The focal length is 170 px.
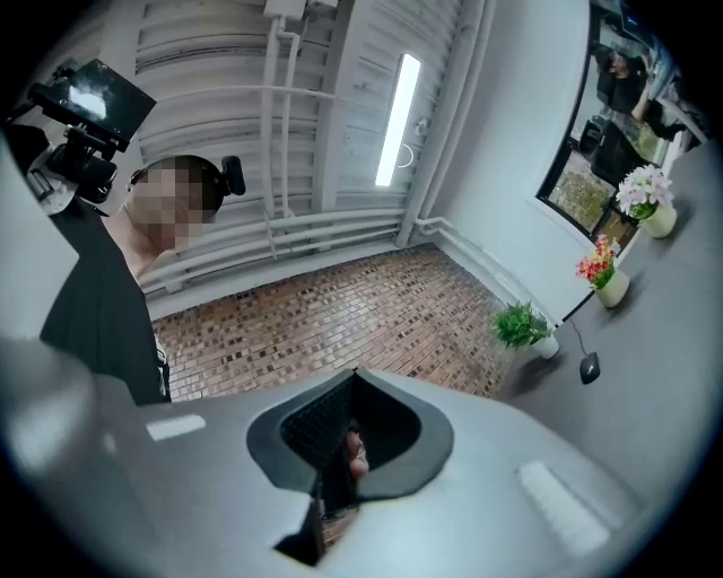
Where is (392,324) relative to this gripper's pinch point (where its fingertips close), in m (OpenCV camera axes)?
(0.306, 0.309, 1.442)

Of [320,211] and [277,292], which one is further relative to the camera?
[320,211]

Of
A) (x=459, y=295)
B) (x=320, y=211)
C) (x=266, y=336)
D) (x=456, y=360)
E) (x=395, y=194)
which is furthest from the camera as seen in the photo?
(x=395, y=194)

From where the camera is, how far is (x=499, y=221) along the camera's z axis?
183.9 centimetres

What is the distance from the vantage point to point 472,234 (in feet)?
7.217

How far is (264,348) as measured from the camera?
1154 millimetres

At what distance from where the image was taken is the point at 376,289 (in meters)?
1.821

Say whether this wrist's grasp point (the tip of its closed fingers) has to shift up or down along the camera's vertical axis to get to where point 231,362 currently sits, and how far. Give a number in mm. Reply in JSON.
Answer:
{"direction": "down", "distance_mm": 512}

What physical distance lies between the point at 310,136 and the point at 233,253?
4.424 feet

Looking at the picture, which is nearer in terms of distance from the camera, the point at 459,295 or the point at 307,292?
the point at 307,292

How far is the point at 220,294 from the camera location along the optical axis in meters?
1.368

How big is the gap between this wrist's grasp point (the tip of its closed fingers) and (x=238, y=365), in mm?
1362

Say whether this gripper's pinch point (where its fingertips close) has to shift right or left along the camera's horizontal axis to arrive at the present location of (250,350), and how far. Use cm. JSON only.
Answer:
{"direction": "left", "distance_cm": 82.4}

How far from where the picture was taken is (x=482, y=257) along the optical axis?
2056mm

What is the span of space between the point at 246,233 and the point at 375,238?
1.740 meters

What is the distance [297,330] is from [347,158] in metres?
1.896

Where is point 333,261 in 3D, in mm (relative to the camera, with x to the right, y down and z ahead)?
(-319, -293, 2010)

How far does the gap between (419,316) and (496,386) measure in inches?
41.61

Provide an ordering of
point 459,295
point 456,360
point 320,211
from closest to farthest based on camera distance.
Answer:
1. point 456,360
2. point 320,211
3. point 459,295

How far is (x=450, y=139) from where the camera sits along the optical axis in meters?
1.559

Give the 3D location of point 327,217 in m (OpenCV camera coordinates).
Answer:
(-0.339, -0.695, 1.642)

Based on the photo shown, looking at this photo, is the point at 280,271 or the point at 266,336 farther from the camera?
the point at 280,271

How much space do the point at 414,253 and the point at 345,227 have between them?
119.8cm

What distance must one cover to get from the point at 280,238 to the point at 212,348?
3.620ft

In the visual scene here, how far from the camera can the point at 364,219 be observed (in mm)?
2038

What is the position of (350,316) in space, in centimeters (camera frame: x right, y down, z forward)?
(-8.8, 28.0, 151.9)

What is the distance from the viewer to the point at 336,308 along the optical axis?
5.074 feet
